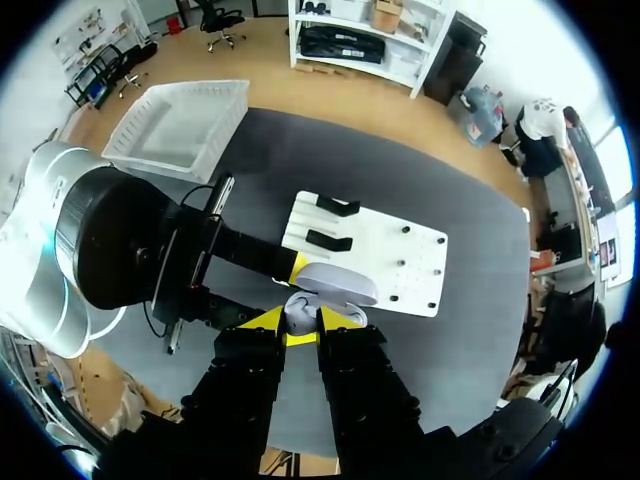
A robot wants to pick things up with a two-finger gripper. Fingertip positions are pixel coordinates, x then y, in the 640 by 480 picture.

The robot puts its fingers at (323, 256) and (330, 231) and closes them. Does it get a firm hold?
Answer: Yes

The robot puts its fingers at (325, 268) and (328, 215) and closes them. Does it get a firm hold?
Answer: No

